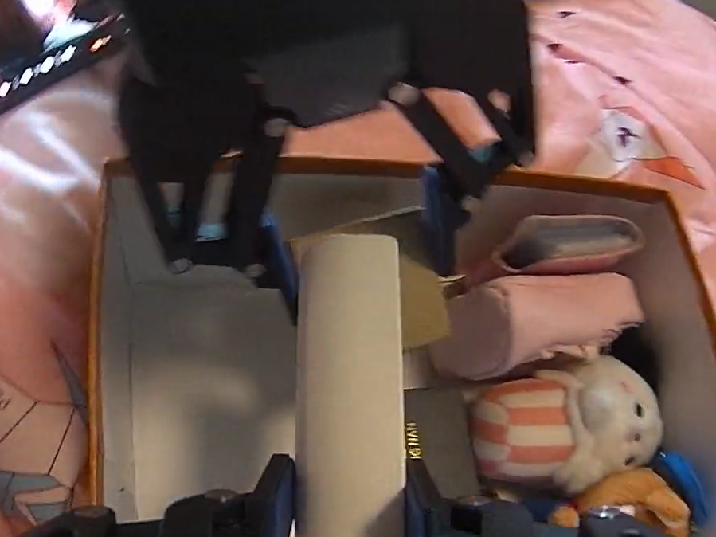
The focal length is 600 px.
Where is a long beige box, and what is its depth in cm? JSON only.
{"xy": [352, 368], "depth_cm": 14.0}
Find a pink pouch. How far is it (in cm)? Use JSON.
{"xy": [543, 320], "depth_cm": 28.0}
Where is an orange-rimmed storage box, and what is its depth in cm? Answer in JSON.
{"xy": [193, 368], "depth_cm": 30.7}
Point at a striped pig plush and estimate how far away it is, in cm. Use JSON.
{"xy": [567, 424], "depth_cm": 29.3}
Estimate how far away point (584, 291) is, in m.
0.298
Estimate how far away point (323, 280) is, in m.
0.151
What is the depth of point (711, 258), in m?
0.400
